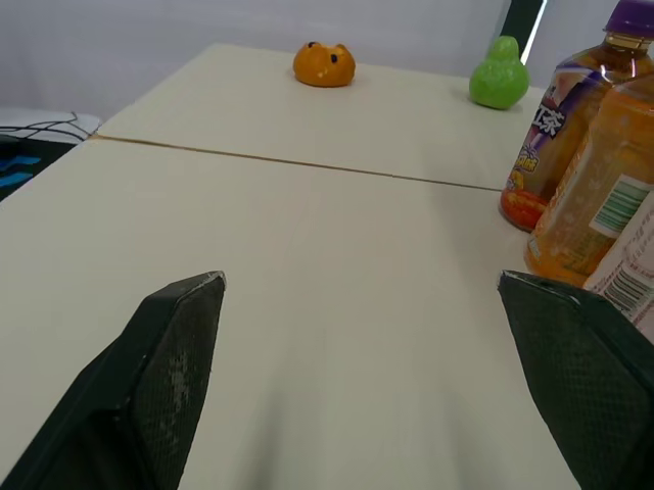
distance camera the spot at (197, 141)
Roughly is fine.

37 centimeters

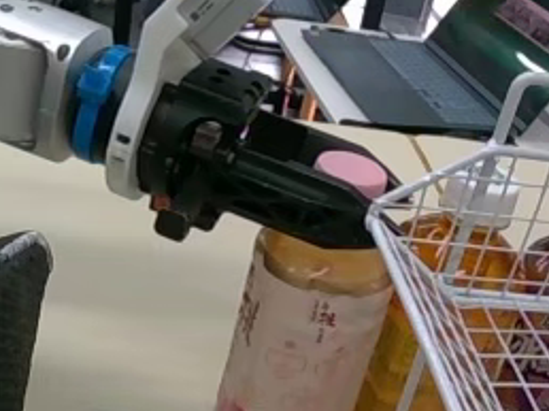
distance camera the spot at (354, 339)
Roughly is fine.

35 centimeters

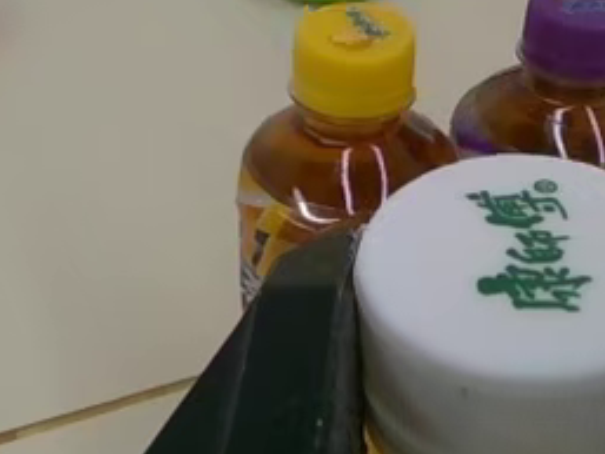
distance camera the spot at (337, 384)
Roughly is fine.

7 centimeters

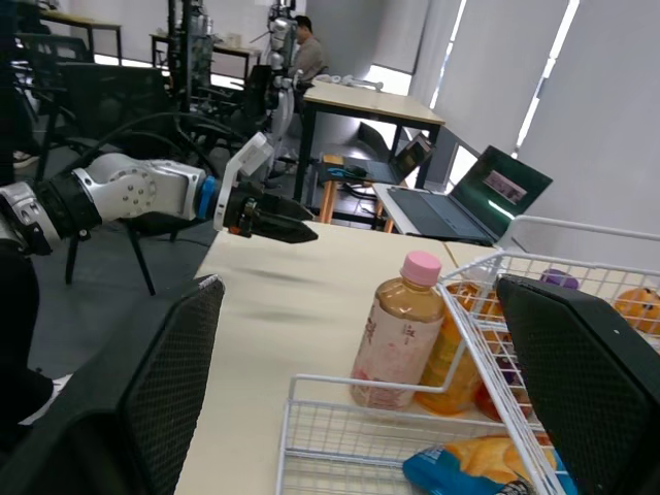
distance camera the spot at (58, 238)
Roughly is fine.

39 centimeters

